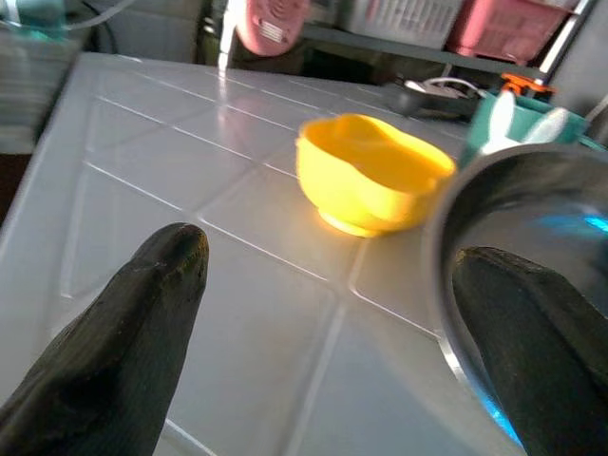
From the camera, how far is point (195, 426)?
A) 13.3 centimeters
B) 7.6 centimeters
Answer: A
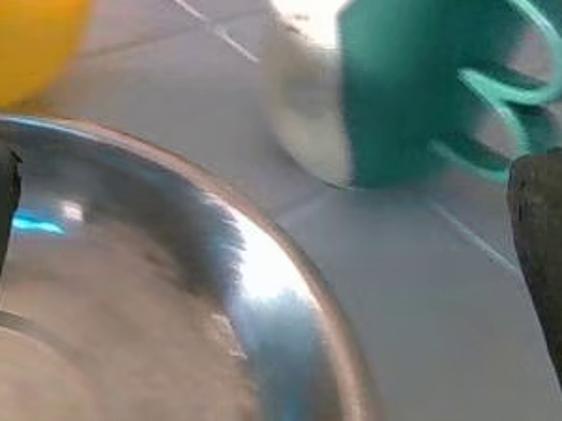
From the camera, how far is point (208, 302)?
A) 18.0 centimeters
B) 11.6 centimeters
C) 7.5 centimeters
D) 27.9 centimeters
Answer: A
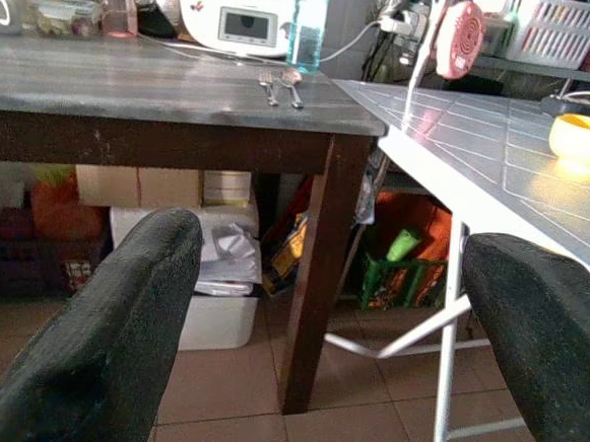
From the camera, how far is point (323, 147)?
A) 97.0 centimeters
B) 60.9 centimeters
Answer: B
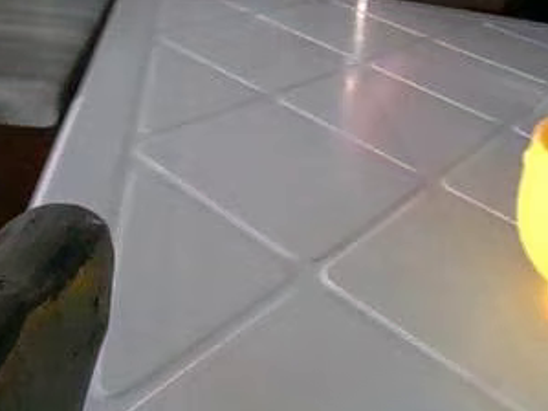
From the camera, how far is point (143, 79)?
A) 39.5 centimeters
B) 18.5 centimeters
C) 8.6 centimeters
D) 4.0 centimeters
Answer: A
